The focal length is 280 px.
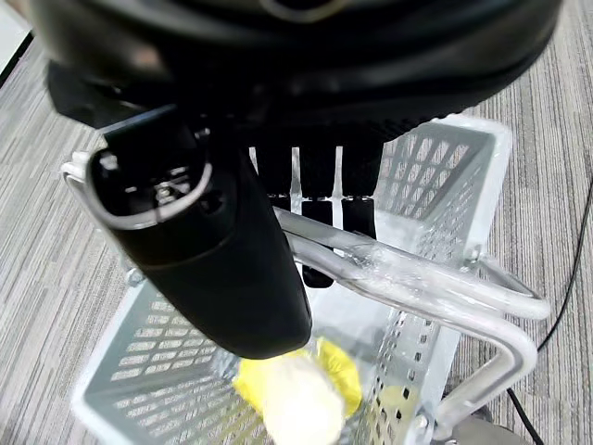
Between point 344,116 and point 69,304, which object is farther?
point 69,304

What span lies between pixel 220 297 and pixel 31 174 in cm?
138.0

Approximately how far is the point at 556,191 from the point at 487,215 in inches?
21.48

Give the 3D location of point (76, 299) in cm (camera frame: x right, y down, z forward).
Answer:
(-60.6, 18.9, 77.2)

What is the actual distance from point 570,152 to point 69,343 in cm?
129.2

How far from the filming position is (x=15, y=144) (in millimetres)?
1146

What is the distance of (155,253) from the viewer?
0.057 m

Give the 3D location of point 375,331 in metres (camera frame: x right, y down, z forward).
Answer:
(0.120, 0.148, 0.414)

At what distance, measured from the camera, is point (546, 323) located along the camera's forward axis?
50.5 centimetres

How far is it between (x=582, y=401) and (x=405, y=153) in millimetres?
526

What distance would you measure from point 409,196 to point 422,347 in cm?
22.7

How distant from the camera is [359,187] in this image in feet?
0.387

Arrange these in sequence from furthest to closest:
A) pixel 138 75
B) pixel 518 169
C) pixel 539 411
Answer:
pixel 518 169 → pixel 539 411 → pixel 138 75

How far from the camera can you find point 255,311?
0.076 meters

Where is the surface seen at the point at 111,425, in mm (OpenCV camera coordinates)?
(-165, 175, 249)

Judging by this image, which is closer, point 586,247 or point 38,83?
point 586,247

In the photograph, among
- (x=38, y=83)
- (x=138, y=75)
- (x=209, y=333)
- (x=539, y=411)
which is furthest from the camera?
(x=38, y=83)

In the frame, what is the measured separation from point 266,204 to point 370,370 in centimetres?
39.7

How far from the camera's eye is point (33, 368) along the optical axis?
73.6 centimetres

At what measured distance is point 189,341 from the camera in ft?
1.175

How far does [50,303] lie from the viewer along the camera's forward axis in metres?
0.793

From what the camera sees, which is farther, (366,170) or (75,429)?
(75,429)

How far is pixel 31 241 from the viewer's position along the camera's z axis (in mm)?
911
